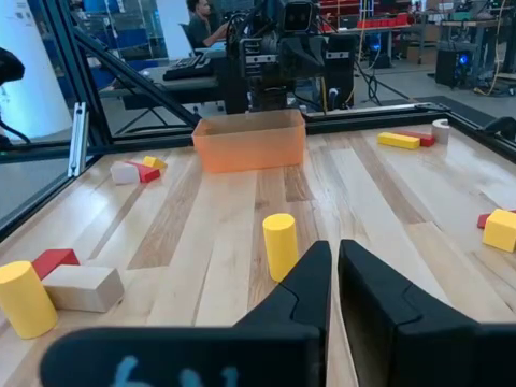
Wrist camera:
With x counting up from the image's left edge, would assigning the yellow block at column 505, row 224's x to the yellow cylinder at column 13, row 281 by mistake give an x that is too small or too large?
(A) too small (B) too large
B
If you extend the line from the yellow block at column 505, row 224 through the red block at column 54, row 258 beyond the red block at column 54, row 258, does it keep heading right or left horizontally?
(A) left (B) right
A
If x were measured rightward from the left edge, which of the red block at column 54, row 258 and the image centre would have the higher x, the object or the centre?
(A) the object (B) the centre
B
